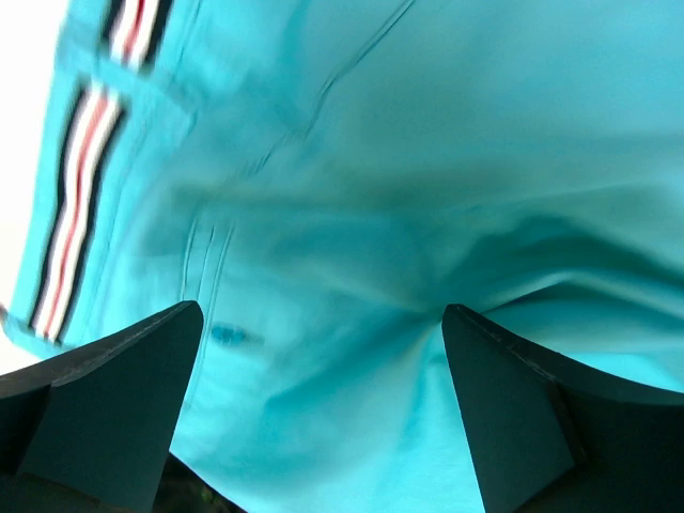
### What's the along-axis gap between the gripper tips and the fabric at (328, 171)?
4.2 cm

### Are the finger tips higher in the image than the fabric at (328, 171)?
Nope

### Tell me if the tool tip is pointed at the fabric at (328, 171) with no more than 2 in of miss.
Yep

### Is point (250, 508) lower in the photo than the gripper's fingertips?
Yep

